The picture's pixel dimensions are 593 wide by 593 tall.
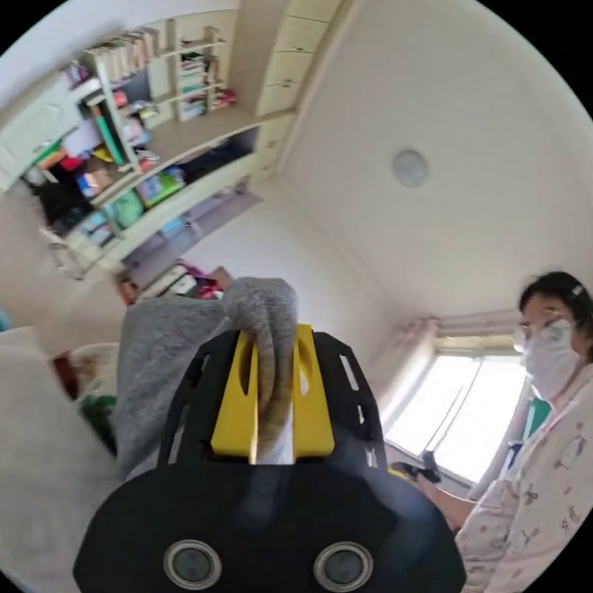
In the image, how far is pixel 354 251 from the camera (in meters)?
3.61

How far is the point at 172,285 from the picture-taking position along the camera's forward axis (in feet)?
7.55

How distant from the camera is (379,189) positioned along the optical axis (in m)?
2.66

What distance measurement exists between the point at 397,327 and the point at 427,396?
156.2 cm

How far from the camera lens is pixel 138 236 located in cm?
212.7

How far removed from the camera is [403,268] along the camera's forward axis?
10.103 feet

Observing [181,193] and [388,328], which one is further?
[388,328]

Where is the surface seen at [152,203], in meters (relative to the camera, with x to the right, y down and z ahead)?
(-1.622, -1.128, 1.989)

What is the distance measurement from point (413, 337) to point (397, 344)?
0.30 metres

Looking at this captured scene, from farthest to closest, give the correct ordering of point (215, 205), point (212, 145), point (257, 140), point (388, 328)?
point (388, 328)
point (215, 205)
point (257, 140)
point (212, 145)

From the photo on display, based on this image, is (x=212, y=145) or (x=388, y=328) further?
(x=388, y=328)

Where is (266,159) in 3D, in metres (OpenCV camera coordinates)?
(-0.435, -2.236, 3.042)

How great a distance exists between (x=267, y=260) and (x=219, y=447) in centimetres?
337.1

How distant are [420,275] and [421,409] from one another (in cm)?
189.1

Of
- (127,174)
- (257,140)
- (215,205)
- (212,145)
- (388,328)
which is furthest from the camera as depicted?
(388,328)

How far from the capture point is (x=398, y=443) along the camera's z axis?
2.10 metres

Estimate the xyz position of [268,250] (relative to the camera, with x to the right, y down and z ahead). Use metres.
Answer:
(-0.441, -0.748, 3.377)

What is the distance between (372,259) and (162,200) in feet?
10.40

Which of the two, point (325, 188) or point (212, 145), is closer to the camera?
point (212, 145)

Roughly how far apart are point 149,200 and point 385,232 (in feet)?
10.30

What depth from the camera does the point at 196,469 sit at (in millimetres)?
41

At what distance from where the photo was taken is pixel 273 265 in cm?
335.2

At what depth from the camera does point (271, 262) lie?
3353mm
